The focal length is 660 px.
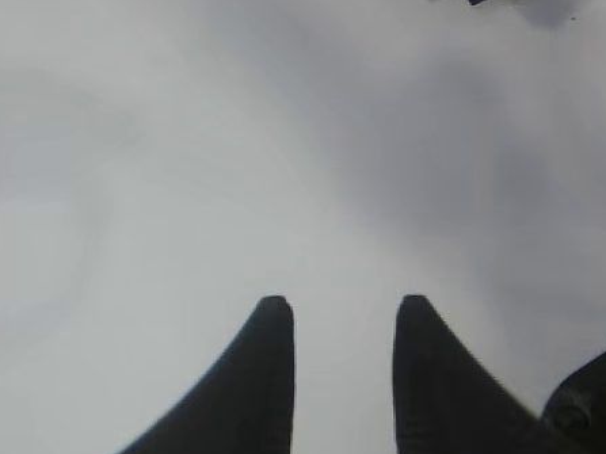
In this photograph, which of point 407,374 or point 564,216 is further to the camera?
point 564,216

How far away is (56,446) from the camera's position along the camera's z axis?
36.8 cm

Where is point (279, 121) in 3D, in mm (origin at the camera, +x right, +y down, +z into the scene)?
(-14, -62, 387)

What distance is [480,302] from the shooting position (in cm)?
36.4

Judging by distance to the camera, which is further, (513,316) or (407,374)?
(513,316)

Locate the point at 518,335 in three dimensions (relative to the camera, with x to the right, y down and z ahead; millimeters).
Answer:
(116, 58, 360)

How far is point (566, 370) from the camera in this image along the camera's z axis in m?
0.356

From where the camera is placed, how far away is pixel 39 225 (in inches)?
15.23

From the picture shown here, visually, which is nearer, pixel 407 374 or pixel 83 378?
pixel 407 374

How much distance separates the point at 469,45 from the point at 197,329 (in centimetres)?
22.7

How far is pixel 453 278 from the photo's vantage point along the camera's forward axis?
36.7 cm

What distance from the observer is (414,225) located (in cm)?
37.3

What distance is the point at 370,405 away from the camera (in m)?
0.361

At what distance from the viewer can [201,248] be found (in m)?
0.379

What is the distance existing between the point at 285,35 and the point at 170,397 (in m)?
0.215

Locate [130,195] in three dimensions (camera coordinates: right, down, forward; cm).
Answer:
(-9.8, -1.8, 38.6)

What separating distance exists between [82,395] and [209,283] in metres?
0.087

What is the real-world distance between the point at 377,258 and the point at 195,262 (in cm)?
10.1

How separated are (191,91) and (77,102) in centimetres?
6.7

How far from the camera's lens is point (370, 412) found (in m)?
0.360

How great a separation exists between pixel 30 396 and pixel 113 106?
16.5 centimetres
